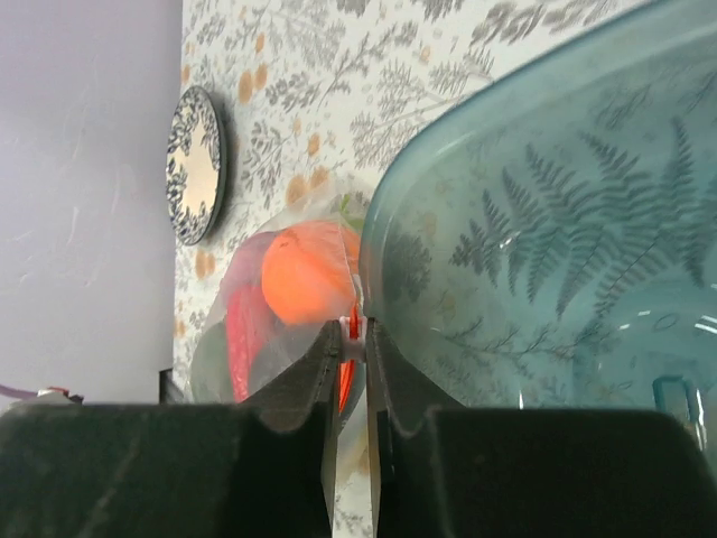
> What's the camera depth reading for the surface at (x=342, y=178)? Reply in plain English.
Along the camera's viewing axis, the surface at (x=342, y=178) is 15.2 in out.
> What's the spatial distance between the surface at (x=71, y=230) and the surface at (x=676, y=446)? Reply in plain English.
The Euclidean distance from the surface at (x=71, y=230) to the surface at (x=676, y=446) measures 31.5 in.
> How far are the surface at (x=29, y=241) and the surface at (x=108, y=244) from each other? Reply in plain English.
In the real scene, the surface at (x=29, y=241) and the surface at (x=108, y=244) are separated by 4.1 in, point to point.
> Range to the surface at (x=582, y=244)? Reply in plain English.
The camera sees the surface at (x=582, y=244) at a depth of 9.1 in.
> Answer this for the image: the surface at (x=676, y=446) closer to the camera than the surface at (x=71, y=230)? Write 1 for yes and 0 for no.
1
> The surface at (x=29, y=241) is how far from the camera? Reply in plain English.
The surface at (x=29, y=241) lies at roughly 25.4 in from the camera.
